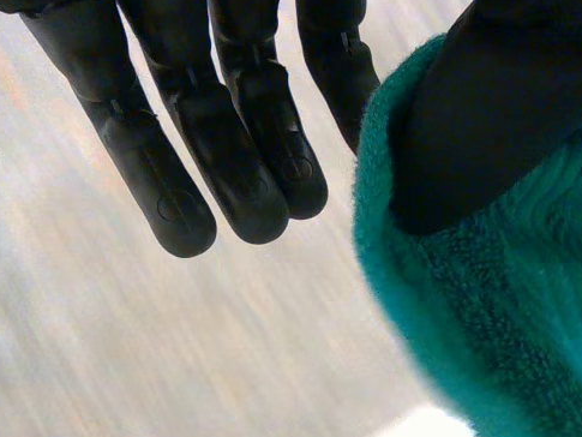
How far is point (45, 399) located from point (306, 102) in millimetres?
455

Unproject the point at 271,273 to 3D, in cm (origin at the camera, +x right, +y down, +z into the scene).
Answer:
(-2.2, 6.6, 56.1)

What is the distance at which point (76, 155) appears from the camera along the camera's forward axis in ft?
1.782

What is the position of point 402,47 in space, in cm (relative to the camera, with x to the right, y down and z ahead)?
(13.9, -21.1, 58.9)

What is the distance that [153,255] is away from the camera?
21.57 inches

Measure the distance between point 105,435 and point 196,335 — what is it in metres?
0.153

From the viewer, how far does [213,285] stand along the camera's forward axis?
553 mm

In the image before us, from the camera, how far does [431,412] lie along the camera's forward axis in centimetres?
50.4

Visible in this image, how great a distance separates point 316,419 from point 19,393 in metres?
0.340

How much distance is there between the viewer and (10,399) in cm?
52.6

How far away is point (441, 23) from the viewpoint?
23.40 inches

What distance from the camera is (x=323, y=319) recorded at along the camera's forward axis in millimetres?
566

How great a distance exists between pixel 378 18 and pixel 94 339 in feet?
1.669

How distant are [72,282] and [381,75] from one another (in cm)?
43.7

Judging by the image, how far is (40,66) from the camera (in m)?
0.543

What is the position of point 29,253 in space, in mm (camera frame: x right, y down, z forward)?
(-290, 40, 534)

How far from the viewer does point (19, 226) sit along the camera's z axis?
534mm

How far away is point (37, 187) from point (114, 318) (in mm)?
168
